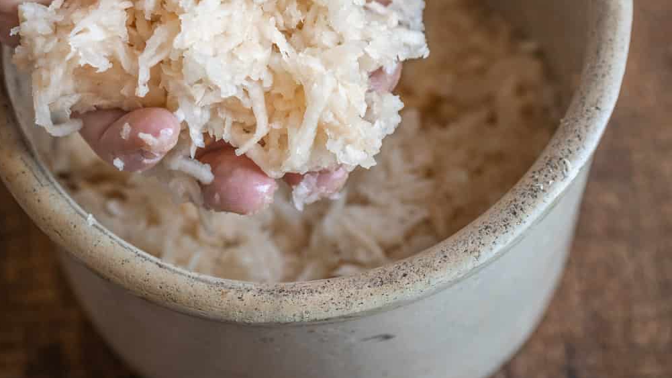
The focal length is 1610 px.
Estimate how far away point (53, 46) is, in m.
0.461
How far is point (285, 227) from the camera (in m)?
0.549
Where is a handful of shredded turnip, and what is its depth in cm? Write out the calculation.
Position in the image: (228, 35)
Edge pixels: (19, 13), (425, 54)
Apparent size = √((425 - 19)² + (54 - 13)²) = 408 px
Real size ≈ 11.7 cm
Distance = focal length · real size / apparent size = 1610 · 11.7 / 408 = 46.2 cm
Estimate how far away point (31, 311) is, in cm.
59.7
